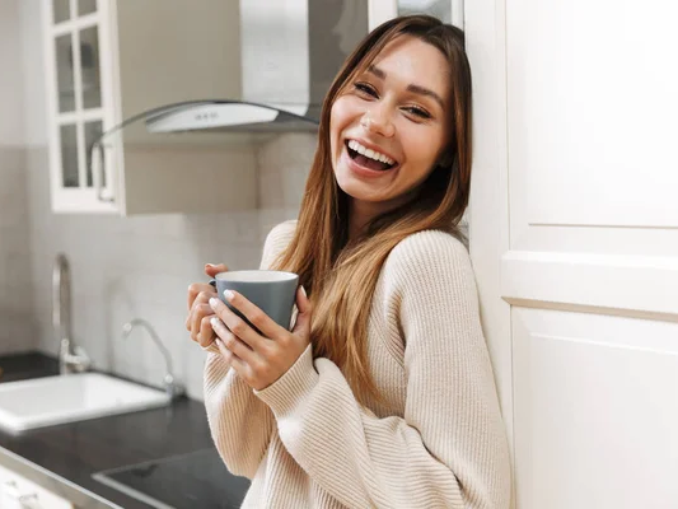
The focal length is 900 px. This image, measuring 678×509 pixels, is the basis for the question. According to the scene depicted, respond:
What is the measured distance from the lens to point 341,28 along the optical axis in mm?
1565

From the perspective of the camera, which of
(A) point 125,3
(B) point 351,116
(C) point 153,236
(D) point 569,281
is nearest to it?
(D) point 569,281

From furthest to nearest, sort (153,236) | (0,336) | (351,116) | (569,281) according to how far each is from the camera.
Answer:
(0,336), (153,236), (351,116), (569,281)

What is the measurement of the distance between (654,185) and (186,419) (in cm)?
176

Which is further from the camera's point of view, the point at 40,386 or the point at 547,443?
the point at 40,386

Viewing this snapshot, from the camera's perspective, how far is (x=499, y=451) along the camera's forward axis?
1012mm

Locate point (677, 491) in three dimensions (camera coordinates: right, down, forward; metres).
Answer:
(0.33, 0.23, 0.86)

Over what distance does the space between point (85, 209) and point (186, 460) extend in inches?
30.9

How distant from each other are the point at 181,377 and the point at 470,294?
68.3 inches

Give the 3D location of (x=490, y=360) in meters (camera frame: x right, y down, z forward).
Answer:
(0.18, 0.12, 1.04)

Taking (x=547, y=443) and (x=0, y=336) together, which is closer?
(x=547, y=443)

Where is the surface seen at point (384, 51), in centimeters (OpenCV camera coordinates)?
(6, -26, 114)

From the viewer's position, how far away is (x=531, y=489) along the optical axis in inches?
39.5

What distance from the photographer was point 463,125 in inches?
41.5

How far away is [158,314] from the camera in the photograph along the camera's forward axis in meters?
2.74

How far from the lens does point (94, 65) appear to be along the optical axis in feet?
7.35

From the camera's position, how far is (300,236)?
1.31 metres

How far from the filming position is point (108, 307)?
303 cm

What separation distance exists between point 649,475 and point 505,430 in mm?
186

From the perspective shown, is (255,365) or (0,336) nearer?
(255,365)

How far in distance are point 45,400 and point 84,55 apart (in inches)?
44.1

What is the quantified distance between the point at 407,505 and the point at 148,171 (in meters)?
1.42

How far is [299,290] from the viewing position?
111cm
